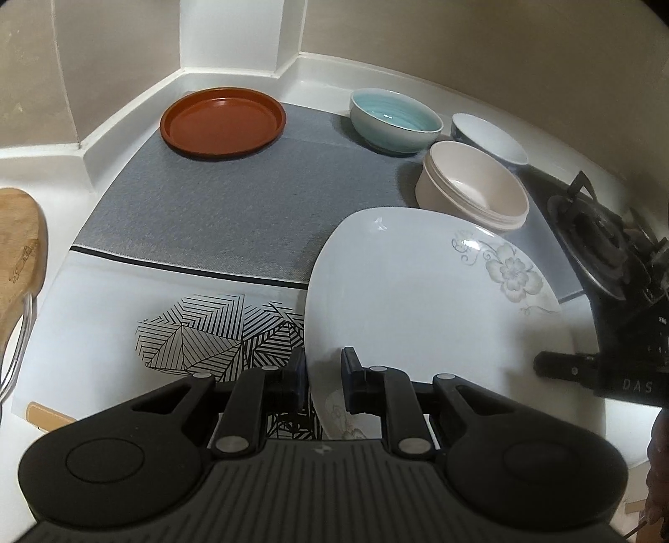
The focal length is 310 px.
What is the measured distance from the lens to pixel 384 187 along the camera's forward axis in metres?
0.307

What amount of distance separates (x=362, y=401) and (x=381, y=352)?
9.3cm

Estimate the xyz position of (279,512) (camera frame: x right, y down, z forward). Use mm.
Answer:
(-8, 38, 42)

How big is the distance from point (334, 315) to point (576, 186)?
0.497 metres

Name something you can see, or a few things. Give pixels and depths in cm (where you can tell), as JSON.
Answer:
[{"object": "wooden cutting board", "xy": [17, 259]}, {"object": "cream bowl", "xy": [473, 186], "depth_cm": 33.0}, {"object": "grey mat", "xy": [209, 209], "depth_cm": 24.9}, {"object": "brown plate", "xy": [224, 121], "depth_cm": 31.9}, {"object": "blue-patterned bowl", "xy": [489, 138], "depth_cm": 36.3}, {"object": "black gas stove", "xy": [598, 238]}]

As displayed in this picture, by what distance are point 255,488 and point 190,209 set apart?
24.6 centimetres

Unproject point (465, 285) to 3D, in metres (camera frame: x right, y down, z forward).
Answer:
(0.115, 0.001, 0.240)

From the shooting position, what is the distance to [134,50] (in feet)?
0.728

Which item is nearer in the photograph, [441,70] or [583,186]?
[583,186]

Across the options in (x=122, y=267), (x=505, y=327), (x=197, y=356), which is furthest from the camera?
(x=505, y=327)

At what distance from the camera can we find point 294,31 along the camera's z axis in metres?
0.356

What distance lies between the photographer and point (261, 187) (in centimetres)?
27.6

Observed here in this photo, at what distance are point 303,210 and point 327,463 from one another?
23.6 cm

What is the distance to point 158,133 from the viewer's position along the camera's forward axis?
288mm

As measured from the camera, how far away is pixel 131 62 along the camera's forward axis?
0.230 meters

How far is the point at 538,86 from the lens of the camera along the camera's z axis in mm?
391

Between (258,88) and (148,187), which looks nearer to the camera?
(148,187)

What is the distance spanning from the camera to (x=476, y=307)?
23.2 centimetres
